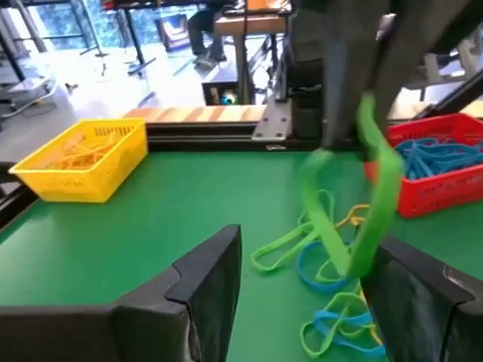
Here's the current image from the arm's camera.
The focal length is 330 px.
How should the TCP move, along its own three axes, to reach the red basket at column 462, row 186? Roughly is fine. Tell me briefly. Go 183 millimeters right, 57 millimeters down and 207 millimeters forward.
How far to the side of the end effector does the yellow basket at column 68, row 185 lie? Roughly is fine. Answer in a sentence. Taken left-right from the claw, the yellow basket at column 68, row 185 is located 251 millimeters left.
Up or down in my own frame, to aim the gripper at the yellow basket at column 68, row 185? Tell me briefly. Move down.
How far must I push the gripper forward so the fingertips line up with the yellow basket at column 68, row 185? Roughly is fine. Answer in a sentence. The axial distance from the jaws to the yellow basket at column 68, row 185 is 268 millimeters.
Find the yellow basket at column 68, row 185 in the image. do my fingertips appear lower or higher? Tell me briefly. The fingertips are lower in the image.
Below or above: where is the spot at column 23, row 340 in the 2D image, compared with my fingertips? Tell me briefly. In the 2D image, the spot at column 23, row 340 is below the fingertips.
